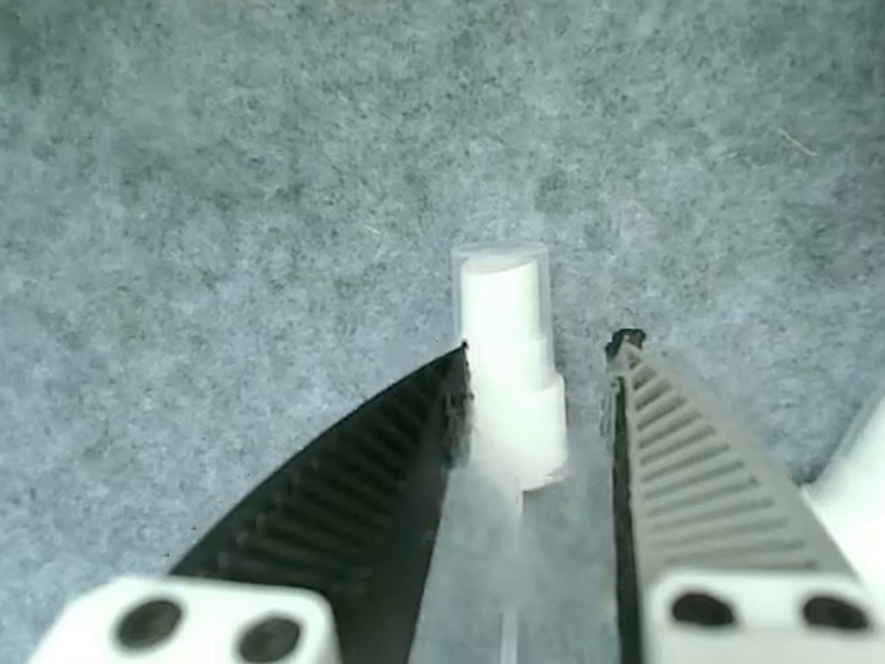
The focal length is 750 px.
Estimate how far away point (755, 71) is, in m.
0.133
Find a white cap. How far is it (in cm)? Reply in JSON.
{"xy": [500, 279], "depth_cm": 13.0}
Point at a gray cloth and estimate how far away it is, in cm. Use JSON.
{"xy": [253, 81], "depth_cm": 14.6}
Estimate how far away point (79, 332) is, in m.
0.164
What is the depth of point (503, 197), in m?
0.144
